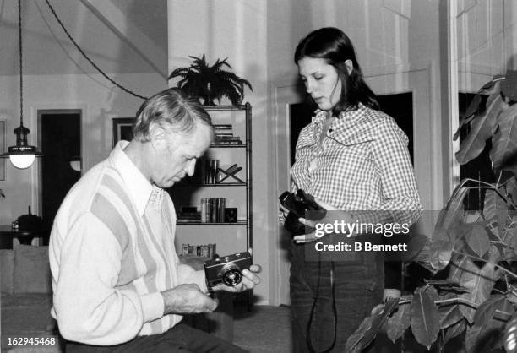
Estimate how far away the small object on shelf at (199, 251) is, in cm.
537.5
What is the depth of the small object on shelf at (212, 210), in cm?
539.1
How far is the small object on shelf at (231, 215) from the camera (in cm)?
540.6
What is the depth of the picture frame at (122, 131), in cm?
794.1
